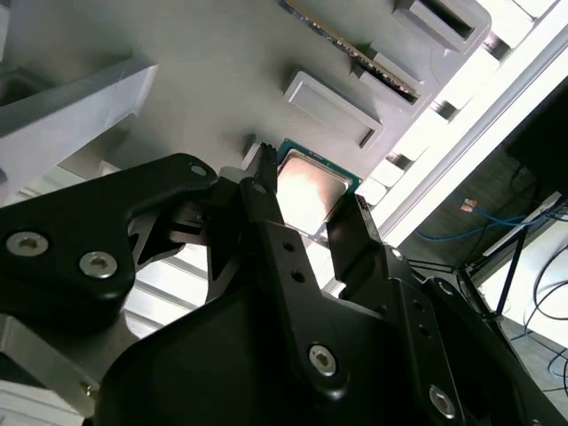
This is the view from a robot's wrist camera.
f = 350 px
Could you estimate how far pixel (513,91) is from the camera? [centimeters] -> 20.4 cm
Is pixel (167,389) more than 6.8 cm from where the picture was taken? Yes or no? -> no
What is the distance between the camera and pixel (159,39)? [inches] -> 7.4 in
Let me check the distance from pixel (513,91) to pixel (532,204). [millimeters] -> 1144 mm
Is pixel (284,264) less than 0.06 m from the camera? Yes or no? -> no
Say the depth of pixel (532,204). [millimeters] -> 1126 mm
